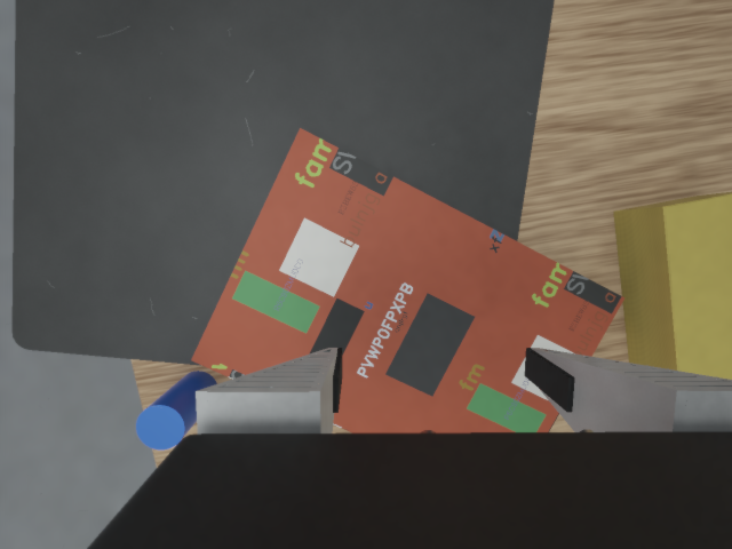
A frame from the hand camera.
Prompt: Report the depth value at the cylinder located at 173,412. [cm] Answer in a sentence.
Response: The cylinder located at 173,412 is at a depth of 18.6 centimeters.

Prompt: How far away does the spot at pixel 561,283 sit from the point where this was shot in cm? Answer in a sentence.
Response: The spot at pixel 561,283 has a depth from the camera of 22.1 centimeters.

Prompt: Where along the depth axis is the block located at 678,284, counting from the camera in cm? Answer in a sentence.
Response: The block located at 678,284 is at a depth of 20.0 centimeters.

